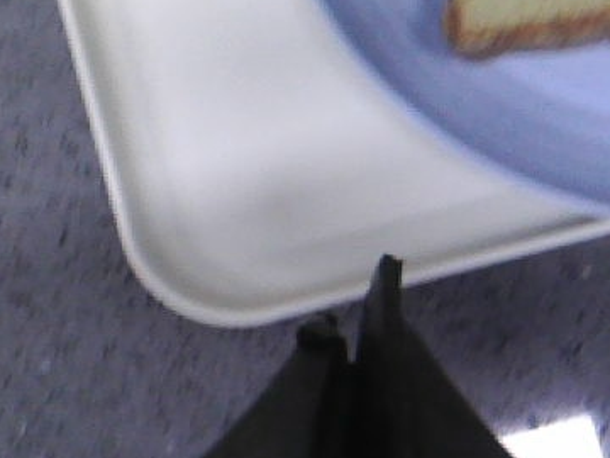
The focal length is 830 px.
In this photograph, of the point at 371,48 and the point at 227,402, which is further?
the point at 227,402

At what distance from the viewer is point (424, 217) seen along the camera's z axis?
0.786 feet

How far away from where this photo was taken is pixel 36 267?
10.08 inches

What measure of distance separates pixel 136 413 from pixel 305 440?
17.1 cm

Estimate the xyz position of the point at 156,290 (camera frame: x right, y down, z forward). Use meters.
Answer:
(-0.042, 0.017, 0.240)

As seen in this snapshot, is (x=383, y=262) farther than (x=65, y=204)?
No

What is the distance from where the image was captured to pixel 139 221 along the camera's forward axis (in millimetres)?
244

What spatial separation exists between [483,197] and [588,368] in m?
0.06

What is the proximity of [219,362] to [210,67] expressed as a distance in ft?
0.29

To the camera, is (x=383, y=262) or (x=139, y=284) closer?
(x=383, y=262)

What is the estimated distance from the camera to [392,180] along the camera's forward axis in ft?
0.80

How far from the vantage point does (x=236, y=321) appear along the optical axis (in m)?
0.23

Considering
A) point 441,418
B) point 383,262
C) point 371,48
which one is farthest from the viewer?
point 371,48

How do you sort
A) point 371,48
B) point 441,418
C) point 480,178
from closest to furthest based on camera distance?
point 441,418 < point 371,48 < point 480,178

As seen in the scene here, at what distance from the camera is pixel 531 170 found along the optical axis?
0.21 meters

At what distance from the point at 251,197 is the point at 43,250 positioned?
0.211ft

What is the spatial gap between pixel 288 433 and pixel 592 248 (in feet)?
0.57

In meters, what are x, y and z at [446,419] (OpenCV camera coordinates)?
(0.015, 0.020, 0.090)

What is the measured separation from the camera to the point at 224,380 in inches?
9.66

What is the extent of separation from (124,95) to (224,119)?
3.0cm

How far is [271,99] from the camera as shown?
251 millimetres

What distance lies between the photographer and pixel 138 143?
24.8 cm

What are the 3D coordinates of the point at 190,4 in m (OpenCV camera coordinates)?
(-0.035, -0.069, 0.257)
